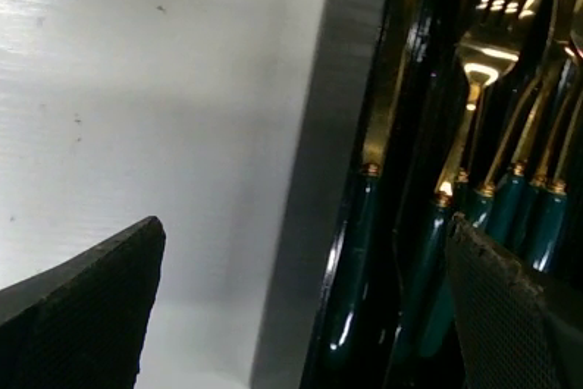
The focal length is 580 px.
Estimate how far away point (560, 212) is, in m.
0.253
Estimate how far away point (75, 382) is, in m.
0.098
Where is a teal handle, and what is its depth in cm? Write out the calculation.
Pixel: (342, 319)
Edge pixels: (332, 370), (371, 174)
Size in pixels = √((371 − 332)² + (370 − 174)²) = 200 px
True size ≈ 8.6 cm
Distance = focal length × true size ÷ size in pixels = 580 × 8.6 ÷ 200 = 24.9 cm
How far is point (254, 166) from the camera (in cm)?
23.0
